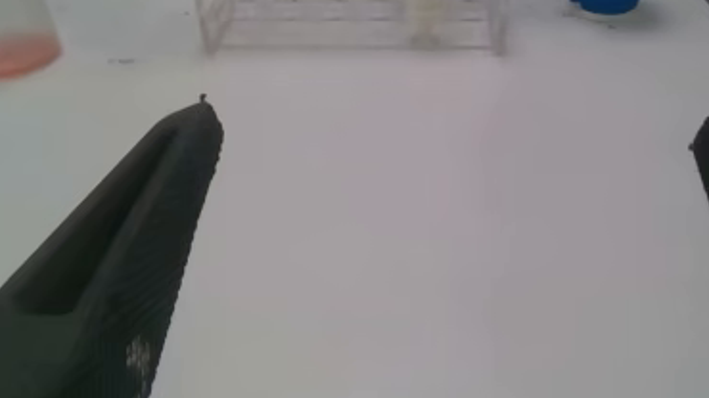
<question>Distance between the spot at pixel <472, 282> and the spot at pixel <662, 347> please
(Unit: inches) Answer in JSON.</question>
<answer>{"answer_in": 3.7}</answer>
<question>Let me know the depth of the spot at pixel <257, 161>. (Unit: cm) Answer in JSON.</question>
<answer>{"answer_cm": 39.6}</answer>
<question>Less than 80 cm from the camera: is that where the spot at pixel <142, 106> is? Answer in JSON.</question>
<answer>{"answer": true}</answer>
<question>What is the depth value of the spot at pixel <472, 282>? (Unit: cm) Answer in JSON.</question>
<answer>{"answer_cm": 31.6}</answer>
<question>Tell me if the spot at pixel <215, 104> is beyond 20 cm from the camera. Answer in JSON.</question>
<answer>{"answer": true}</answer>
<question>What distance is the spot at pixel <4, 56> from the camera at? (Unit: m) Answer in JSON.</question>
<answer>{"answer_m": 0.474}</answer>
